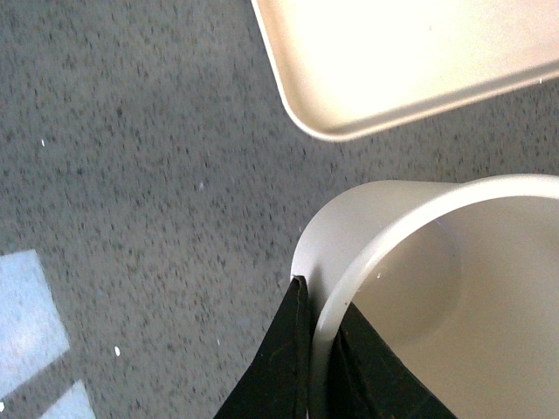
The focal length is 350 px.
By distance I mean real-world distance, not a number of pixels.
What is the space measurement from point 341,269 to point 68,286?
7.82 inches

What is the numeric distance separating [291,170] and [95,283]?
0.139 m

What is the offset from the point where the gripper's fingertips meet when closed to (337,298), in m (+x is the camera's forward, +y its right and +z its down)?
(-0.028, 0.004, -0.004)

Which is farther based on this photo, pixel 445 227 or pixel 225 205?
pixel 225 205

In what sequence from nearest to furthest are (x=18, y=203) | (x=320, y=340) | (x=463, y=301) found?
(x=320, y=340)
(x=463, y=301)
(x=18, y=203)

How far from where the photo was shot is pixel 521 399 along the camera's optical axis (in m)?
0.118

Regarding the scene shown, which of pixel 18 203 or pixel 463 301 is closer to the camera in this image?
pixel 463 301

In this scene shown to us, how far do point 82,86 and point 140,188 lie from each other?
0.239 feet

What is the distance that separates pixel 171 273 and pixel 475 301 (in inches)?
6.46

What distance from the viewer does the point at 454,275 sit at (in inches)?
6.22

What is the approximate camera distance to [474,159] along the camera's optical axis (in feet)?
0.736

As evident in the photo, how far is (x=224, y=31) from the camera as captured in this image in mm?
219

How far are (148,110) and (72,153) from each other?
0.177ft

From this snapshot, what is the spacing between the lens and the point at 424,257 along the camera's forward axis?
16.0 centimetres

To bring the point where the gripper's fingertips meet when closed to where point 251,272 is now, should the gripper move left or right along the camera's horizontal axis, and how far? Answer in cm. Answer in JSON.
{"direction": "left", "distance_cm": 2.6}

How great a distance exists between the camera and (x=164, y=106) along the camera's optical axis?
8.51 inches

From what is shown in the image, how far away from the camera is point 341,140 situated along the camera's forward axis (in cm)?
21.2

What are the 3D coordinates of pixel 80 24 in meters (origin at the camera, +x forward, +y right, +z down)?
(0.215, -0.124, -0.119)

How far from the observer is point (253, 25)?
22.0 centimetres

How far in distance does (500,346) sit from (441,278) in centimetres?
3.6

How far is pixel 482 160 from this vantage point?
0.737ft

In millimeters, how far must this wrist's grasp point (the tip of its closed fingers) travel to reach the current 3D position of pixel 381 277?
73

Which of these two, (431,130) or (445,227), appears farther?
(431,130)

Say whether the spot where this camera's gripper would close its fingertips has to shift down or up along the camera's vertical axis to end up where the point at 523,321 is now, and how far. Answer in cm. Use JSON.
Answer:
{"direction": "down", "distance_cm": 1.8}

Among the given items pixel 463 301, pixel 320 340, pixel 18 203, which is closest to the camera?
pixel 320 340

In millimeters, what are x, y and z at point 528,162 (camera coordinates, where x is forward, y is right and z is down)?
(226, 164, -34)

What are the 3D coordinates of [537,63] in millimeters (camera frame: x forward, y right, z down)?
(223, 167, -98)
